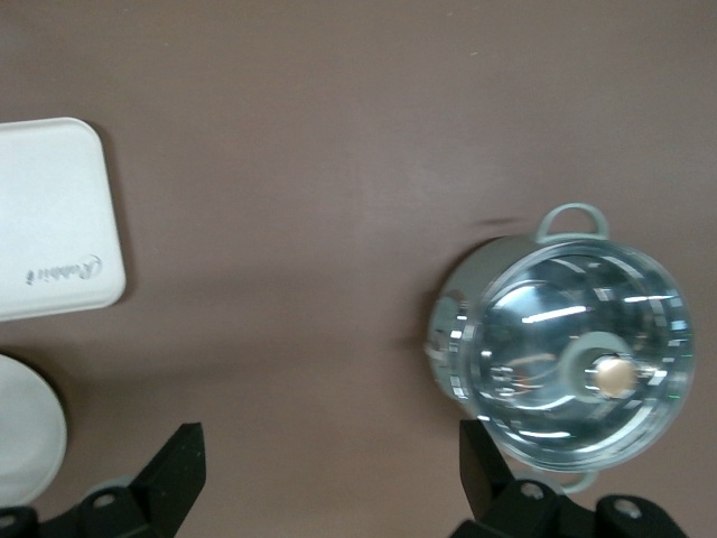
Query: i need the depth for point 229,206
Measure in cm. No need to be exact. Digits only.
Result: 52
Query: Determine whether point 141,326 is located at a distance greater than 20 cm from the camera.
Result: Yes.
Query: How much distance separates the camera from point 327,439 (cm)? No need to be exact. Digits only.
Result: 56
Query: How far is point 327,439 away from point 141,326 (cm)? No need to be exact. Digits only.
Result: 27
